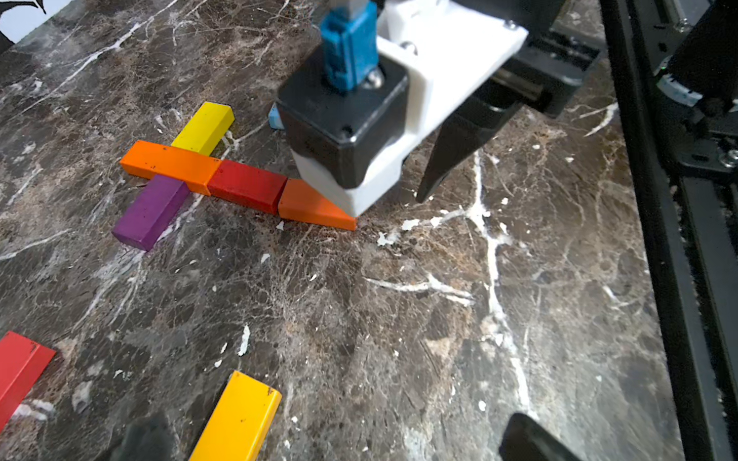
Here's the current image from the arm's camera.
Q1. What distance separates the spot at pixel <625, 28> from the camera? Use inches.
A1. I'd say 16.2 in.

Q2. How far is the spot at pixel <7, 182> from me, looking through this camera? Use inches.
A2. 10.9 in, roughly.

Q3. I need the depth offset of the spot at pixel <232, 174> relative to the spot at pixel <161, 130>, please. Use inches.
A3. Looks like -1.8 in.

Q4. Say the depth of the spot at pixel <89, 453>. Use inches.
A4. 6.9 in.

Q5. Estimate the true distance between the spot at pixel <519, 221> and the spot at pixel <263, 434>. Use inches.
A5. Looks like 8.7 in.

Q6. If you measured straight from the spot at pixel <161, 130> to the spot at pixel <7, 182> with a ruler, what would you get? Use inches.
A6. Somewhere around 5.6 in.

